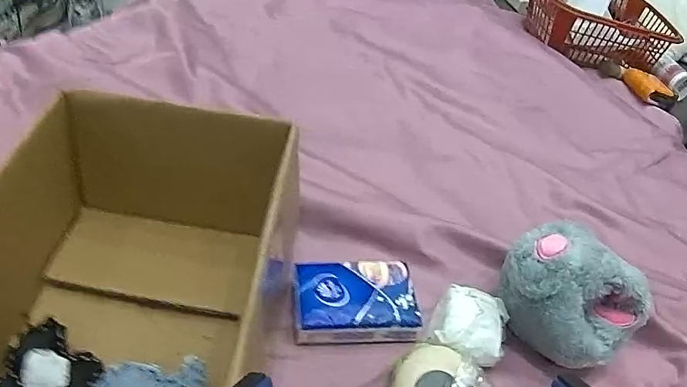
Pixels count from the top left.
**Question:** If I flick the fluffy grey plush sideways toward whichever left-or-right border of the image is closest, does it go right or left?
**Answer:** right

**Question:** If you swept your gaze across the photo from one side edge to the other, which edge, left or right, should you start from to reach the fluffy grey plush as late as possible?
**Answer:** left

